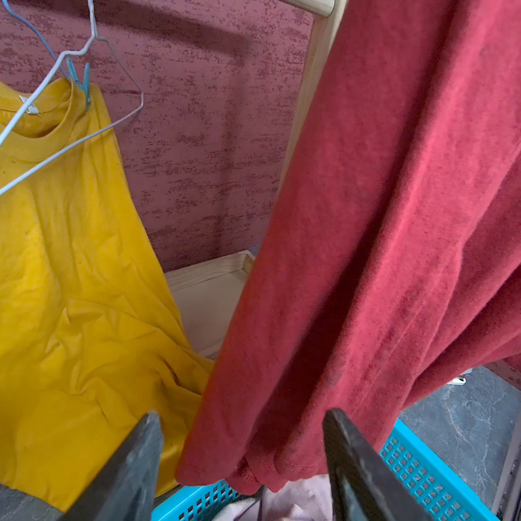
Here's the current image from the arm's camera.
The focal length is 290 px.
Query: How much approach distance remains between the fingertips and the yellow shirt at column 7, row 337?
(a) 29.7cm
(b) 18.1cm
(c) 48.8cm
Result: (b)
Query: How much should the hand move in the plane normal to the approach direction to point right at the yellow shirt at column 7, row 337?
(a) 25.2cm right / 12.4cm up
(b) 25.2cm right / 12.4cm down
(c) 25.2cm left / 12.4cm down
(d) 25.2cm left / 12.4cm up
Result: (c)
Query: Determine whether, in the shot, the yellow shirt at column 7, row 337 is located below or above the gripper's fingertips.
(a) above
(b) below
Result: (a)
